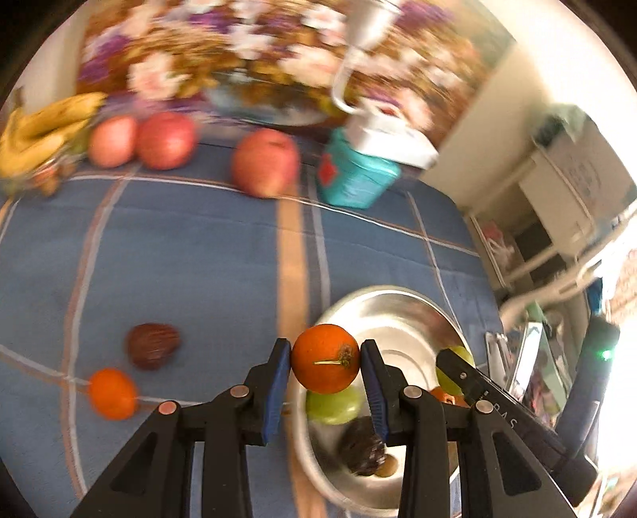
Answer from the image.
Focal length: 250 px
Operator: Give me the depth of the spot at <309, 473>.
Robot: 13.4 centimetres
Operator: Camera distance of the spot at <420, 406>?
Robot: 6.7 centimetres
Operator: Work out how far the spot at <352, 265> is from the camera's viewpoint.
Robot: 26.8 centimetres
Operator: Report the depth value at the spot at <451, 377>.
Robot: 15.2 centimetres
